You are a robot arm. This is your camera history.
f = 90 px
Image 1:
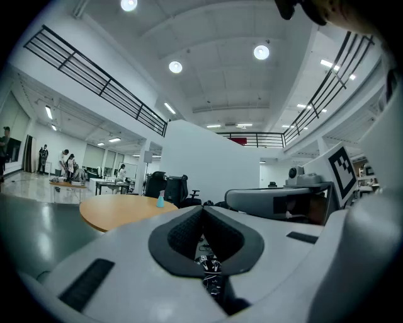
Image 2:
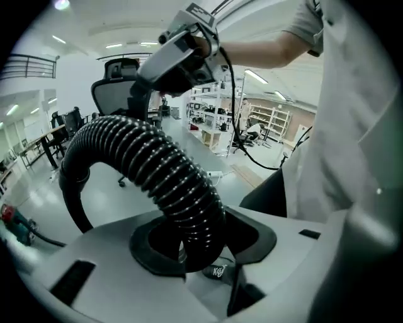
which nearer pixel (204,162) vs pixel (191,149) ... Pixel (204,162)
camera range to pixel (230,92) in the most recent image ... 1.60 metres
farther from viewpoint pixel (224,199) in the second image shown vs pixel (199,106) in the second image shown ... Pixel (199,106) in the second image shown
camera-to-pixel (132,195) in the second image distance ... 0.87 metres
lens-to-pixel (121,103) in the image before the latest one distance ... 2.29 metres
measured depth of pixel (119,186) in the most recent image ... 0.92 metres
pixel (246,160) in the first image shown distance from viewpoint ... 3.02 metres
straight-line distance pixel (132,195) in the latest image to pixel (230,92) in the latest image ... 2.28 metres
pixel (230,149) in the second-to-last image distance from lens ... 3.23 metres
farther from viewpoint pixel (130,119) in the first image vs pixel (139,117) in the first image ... Pixel (139,117) in the first image
